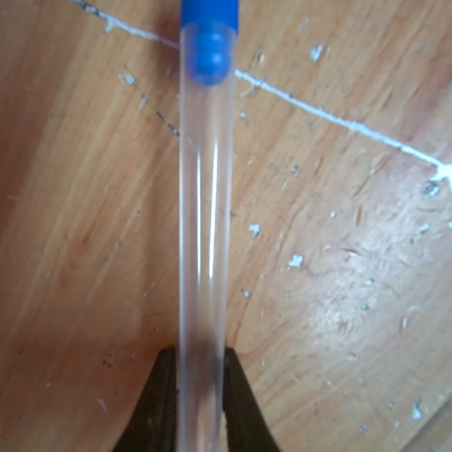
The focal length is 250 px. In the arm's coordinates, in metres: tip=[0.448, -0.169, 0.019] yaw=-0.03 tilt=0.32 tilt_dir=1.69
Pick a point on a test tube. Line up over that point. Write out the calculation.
Test tube: at (198, 358)
Spot straight below the gripper: (202, 362)
Gap right in the picture ≈ -0.001 m
Gap up in the picture ≈ 0.006 m
Picture right, in the arm's axes = (cos(yaw), sin(yaw)) = (cos(-0.03), sin(-0.03)) = (1.000, -0.030)
Picture up, in the arm's axes = (-sin(yaw), cos(yaw)) = (0.030, 1.000)
Move = gap right × picture right + gap up × picture up = -0.001 × (1.000, -0.030) + 0.006 × (0.030, 1.000) = (-0.001, 0.006) m
Goal = tip + move = (0.448, -0.169) + (-0.001, 0.006) = (0.447, -0.163) m
Distance to move = √((-0.001)² + 0.006²) = 0.006 m
Lined up to begin with (within 0.02 m)? 0.006 < 0.02, so yes
